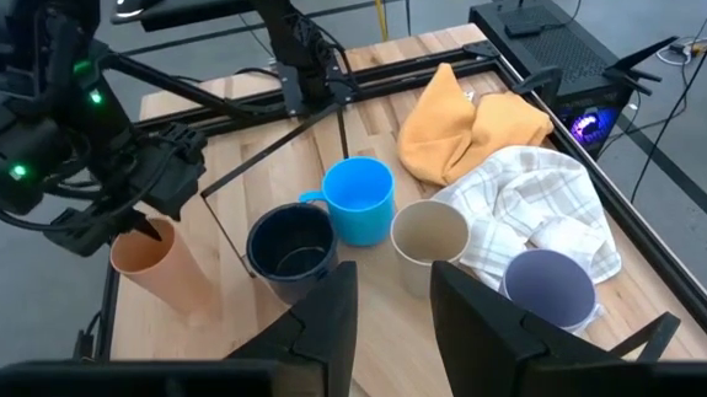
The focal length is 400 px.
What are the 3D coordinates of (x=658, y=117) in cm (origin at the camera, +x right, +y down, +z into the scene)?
(143.6, -38.2, 185.0)

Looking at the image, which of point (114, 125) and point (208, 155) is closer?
point (114, 125)

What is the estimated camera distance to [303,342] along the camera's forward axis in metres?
0.06

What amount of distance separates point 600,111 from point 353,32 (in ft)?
6.12

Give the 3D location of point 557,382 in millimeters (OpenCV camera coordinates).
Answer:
(26, 24, 50)

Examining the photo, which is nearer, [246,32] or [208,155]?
[208,155]

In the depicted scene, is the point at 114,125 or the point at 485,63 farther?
the point at 485,63

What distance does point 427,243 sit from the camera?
46.6 cm

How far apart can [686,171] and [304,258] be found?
6.092 ft

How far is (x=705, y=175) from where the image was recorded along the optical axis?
1.62 m

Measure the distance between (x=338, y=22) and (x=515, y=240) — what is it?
2.56 metres

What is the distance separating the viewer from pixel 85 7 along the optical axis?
311 mm

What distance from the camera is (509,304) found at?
0.08 metres

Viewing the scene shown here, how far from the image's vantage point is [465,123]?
679 mm

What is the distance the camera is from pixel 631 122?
6.067 ft

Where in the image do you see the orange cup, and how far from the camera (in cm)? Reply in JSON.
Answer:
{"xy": [156, 266], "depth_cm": 44.4}

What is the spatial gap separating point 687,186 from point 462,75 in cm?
139.6

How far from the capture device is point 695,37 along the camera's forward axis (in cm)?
220.3
